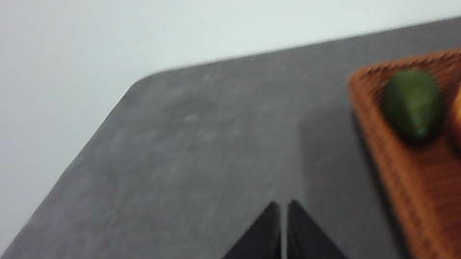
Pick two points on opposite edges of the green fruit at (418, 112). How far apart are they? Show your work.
Real size ≈ 7.0 cm
Edge pixels: (396, 73), (433, 138)
Size in the image = √((433 - 396)² + (138 - 73)²) = 75 px
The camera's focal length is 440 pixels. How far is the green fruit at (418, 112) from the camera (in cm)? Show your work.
Depth = focal length × real size / size in the image = 440 × 7.0 / 75 = 41.1 cm
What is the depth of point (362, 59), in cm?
64.2
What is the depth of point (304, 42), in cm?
74.4
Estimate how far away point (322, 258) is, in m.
0.089
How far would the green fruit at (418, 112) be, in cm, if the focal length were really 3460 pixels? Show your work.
Depth = focal length × real size / size in the image = 3460 × 7.0 / 75 = 322.9 cm
